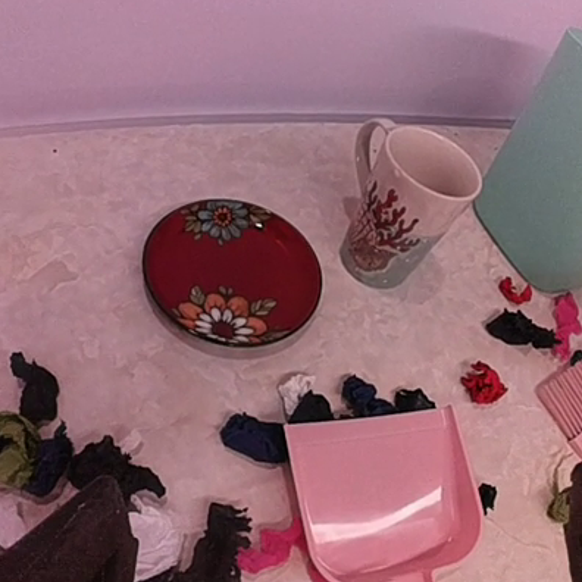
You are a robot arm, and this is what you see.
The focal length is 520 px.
**Should a centred tool travel towards or away from the right side of the frame to grab the pink plastic dustpan?**
towards

**For someone facing the lens head-on, which arm, right or left, would have to reach across their body to touch the beige cup?**
right

**In OpenGL-style texture coordinates with v = 0 at the bottom of the image, which has the smaller v, the pink plastic dustpan or the beige cup?**
the pink plastic dustpan

**Left or right: which direction should I push the beige cup to widen its gap from the photo's centre line?**
right

